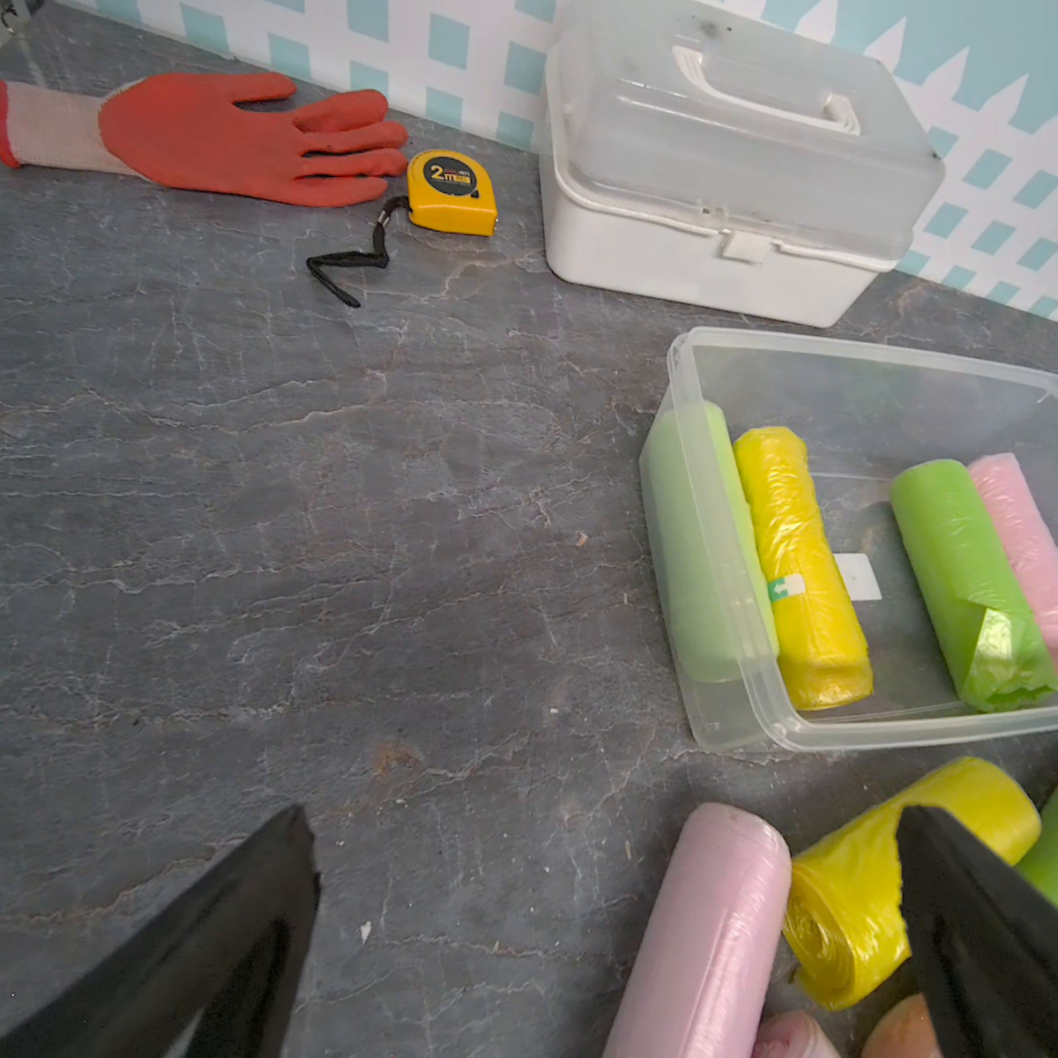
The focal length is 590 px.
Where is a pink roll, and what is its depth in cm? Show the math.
Position in the image: (694, 994)
Opposite edges: (648, 925), (772, 967)
Size in the image = √((772 − 648)² + (967 − 925)²) = 131 px
True size ≈ 4.7 cm
Depth = focal length × true size / size in the image = 590 × 4.7 / 131 = 21.2 cm
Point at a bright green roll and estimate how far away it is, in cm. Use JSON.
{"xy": [971, 589], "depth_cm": 35.0}
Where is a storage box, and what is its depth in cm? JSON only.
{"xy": [882, 409], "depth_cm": 38.4}
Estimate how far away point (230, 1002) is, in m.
0.082
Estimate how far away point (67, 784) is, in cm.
21.9
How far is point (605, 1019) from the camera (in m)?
0.235
